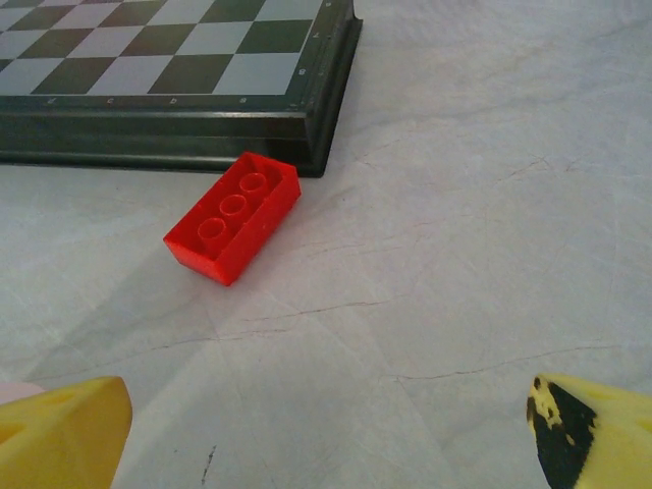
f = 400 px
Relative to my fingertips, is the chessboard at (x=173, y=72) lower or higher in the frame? Higher.
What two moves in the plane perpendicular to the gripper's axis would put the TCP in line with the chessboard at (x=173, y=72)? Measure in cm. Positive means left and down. +8.8, -6.1
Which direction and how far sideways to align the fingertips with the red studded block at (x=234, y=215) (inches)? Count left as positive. +1.6
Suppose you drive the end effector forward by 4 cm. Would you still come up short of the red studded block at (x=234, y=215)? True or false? True.
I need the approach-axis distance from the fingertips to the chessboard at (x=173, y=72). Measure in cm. 18.3
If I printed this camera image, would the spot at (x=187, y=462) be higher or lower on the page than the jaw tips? Lower.
